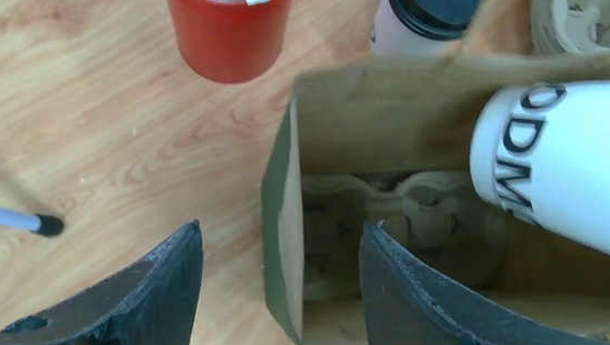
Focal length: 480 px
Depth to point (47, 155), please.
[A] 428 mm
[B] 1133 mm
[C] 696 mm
A
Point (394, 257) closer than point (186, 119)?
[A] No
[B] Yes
B
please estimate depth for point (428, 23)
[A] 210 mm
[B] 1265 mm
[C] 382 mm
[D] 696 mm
C
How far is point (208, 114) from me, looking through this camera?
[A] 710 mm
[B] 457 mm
B
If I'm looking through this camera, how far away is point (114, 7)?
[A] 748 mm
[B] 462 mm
B
